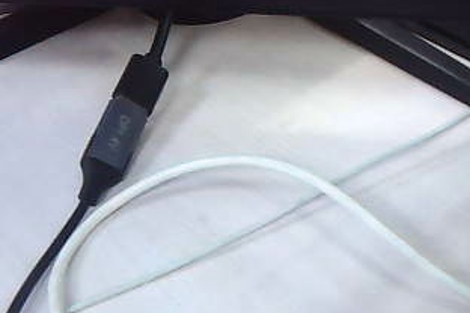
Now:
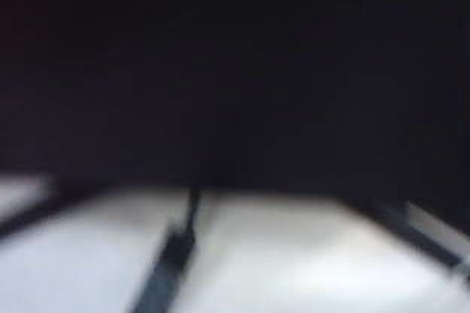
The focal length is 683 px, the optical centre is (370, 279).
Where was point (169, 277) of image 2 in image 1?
[133, 114]
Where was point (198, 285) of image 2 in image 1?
[170, 125]
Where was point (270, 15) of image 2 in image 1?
out of view
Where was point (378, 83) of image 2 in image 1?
out of view
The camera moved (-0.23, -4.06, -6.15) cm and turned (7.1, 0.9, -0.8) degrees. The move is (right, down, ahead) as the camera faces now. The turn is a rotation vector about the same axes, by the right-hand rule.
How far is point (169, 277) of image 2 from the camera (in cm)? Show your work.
Match in image 1: (133, 114)
Lens distortion: small
With the camera's turn undone = (133, 114) rotated by (-7.1, -0.9, 0.8) degrees = (128, 197)
Parallax in y = 197 - 277 = -80 px
Pixels from centre = 197 - 279 = -82 px
Depth = (focal length * move down - pixels from centre * move ahead) / parallax = (683 * (-4.06) - (-82) * (-6.15)) / (-80) = (-2772.98 - 504.3) / (-80) = -3277.28 / (-80) = 41.0 cm
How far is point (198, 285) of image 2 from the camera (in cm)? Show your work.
Match in image 1: (170, 125)
Lens distortion: small
With the camera's turn undone = (170, 125) rotated by (-7.1, -0.9, 0.8) degrees = (164, 209)
Parallax in y = 209 - 285 = -76 px
Pixels from centre = 209 - 279 = -70 px
Depth = (focal length * move down - pixels from centre * move ahead) / parallax = (683 * (-4.06) - (-70) * (-6.15)) / (-76) = (-2772.98 - 430.5) / (-76) = -3203.48 / (-76) = 42.2 cm
